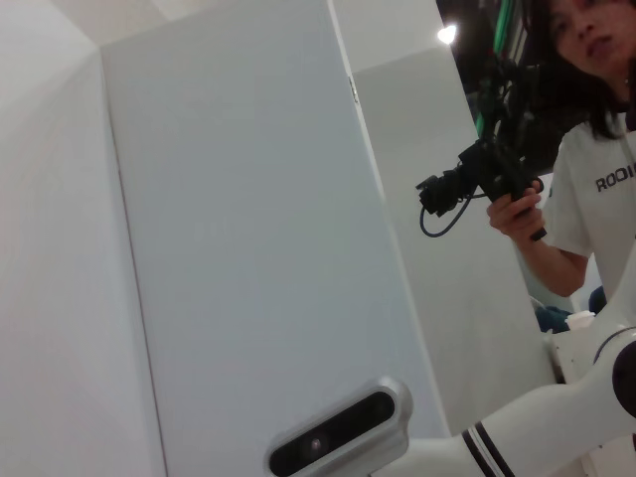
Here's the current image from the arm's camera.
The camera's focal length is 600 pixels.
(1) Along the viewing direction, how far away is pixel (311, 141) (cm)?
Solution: Roughly 91.1 centimeters
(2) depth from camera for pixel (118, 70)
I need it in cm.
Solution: Roughly 100.3 centimeters
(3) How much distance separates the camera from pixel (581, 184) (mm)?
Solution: Roughly 1121 millimeters
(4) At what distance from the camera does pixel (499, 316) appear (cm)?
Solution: Roughly 190.4 centimeters
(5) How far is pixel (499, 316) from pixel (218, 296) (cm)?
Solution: Roughly 126.3 centimeters
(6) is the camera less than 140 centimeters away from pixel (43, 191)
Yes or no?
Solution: Yes
